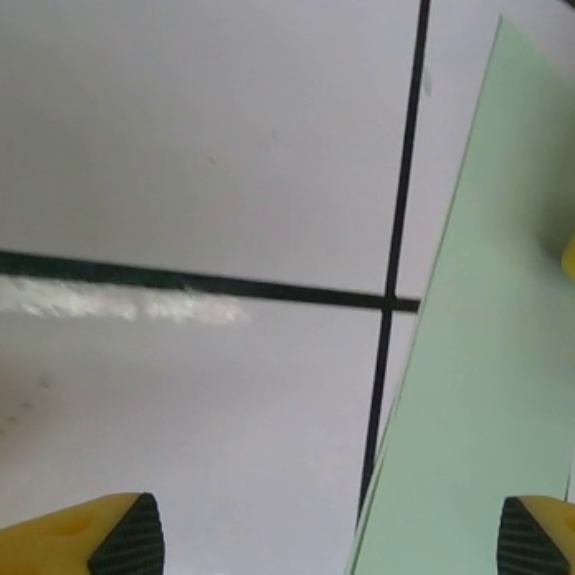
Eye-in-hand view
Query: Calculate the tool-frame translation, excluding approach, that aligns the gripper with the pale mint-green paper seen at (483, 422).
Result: 4.5 cm to the right; 4.8 cm down
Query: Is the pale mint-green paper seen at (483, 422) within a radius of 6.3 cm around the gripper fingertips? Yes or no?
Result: no
